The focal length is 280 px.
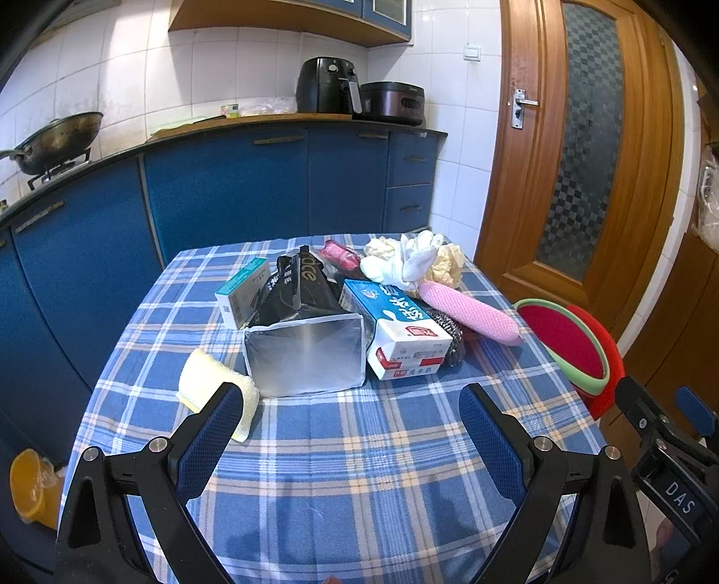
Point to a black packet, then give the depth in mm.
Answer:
(301, 288), 229 mm

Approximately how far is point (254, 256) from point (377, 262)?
0.848 ft

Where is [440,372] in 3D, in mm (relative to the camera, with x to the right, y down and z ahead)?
(87, 65, 264)

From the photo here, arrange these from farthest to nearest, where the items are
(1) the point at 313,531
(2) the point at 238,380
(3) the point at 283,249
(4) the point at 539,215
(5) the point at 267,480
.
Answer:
(4) the point at 539,215
(3) the point at 283,249
(2) the point at 238,380
(5) the point at 267,480
(1) the point at 313,531

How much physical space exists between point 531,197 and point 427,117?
2.130 ft

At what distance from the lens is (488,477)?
17.3 centimetres

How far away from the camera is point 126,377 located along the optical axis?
226mm

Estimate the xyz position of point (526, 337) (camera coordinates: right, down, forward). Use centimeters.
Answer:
(22.5, 3.9, 30.7)

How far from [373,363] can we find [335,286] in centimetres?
9.1

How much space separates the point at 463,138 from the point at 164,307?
52.04 inches

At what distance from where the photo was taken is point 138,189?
1.447ft

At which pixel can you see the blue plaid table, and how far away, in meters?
(360, 472), 0.182 meters

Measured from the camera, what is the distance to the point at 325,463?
0.19 metres

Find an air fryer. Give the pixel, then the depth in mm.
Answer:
(328, 86), 792 mm

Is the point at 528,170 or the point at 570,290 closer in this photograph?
the point at 528,170

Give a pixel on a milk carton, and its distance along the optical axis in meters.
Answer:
[396, 333], 0.212 meters

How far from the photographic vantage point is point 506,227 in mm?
1031

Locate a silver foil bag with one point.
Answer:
[306,355]

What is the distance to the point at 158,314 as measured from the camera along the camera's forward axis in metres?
0.32

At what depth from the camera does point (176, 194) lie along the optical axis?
0.52 metres

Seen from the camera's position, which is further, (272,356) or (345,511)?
(272,356)

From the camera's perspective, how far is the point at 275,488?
0.545ft

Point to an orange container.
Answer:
(32, 490)
